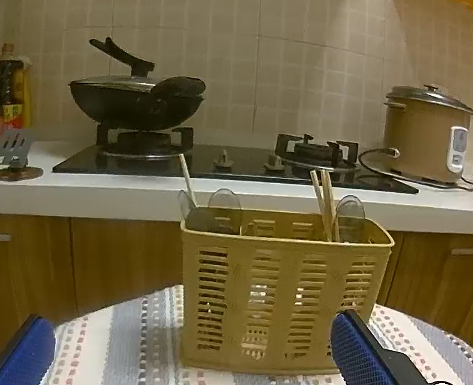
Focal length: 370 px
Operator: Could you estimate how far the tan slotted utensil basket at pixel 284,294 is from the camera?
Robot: 12.1 in
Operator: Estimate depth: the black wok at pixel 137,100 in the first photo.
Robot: 26.8 in
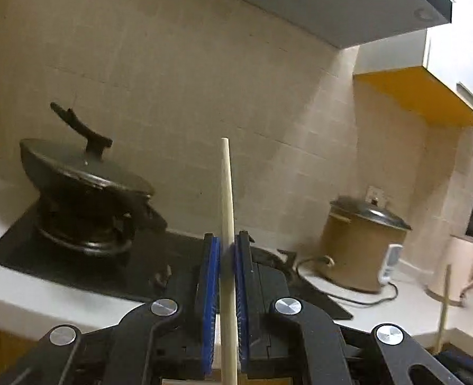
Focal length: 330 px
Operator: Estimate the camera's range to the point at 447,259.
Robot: 38.5 in
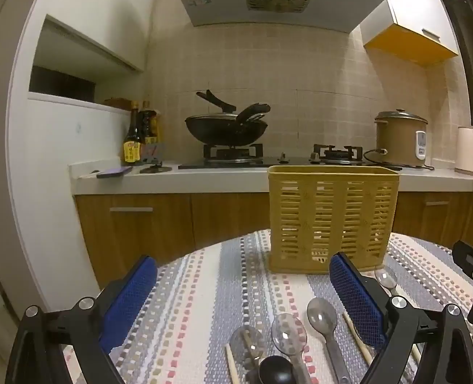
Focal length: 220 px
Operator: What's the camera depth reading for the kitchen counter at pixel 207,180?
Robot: 21.0 in
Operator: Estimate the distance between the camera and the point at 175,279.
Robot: 11.7 in
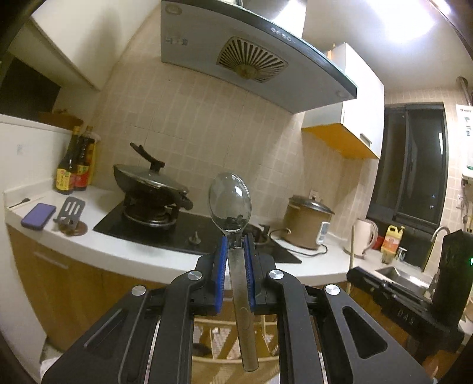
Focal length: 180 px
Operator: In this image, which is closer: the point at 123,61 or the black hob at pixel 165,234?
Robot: the black hob at pixel 165,234
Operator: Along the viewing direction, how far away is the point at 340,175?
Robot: 52.1 in
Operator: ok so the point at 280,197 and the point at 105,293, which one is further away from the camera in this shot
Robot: the point at 280,197
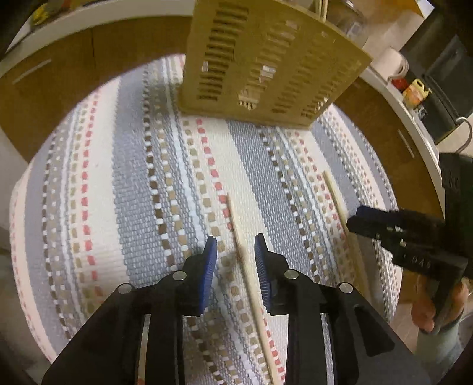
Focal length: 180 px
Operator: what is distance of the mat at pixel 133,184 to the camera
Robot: 5.5 in
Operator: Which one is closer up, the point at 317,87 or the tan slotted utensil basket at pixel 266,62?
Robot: the tan slotted utensil basket at pixel 266,62
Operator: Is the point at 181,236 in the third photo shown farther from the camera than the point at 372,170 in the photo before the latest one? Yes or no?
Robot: no
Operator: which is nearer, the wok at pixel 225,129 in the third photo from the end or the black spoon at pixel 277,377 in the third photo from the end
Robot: the black spoon
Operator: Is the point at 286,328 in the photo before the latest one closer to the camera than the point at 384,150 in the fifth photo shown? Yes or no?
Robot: yes
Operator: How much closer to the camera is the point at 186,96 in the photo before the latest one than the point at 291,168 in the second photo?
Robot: 10.3 in
